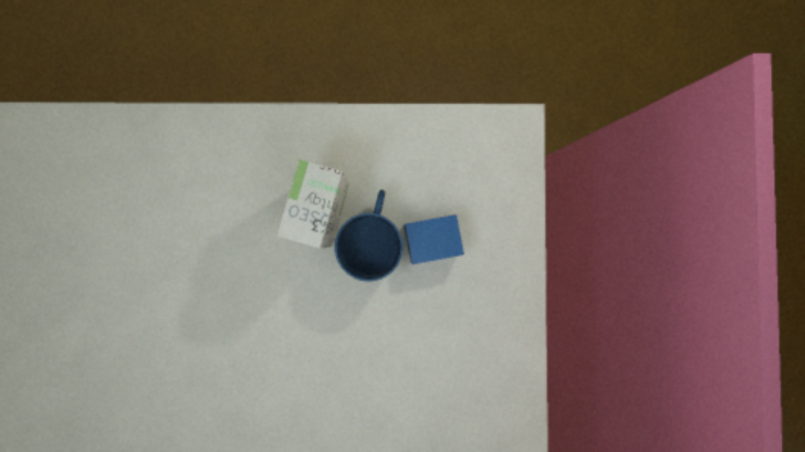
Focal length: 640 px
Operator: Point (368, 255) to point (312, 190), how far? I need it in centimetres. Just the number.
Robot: 21.4
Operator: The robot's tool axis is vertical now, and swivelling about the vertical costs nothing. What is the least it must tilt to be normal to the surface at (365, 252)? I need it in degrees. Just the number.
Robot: 0
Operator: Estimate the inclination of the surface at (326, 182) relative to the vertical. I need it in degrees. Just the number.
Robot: 90
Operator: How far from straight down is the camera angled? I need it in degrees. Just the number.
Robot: 2
